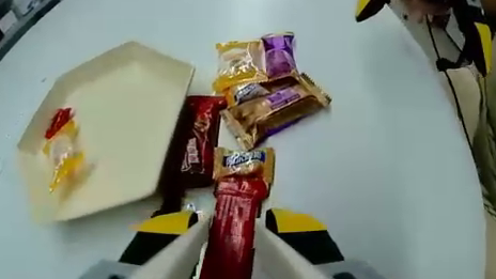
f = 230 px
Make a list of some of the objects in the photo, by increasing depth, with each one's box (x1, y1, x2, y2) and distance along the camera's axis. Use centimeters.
1. brown snack packet: [213, 148, 275, 186], 15.2 cm
2. yellow snack packet: [43, 119, 84, 192], 15.8 cm
3. dark red snack packet: [181, 96, 226, 188], 16.5 cm
4. brown snack packet: [221, 74, 331, 150], 17.4 cm
5. dark red snack packet: [45, 108, 73, 140], 20.3 cm
6. yellow snack packet: [213, 40, 267, 94], 20.9 cm
7. purple snack packet: [262, 32, 297, 79], 21.4 cm
8. beige hexagonal tray: [18, 42, 195, 222], 21.5 cm

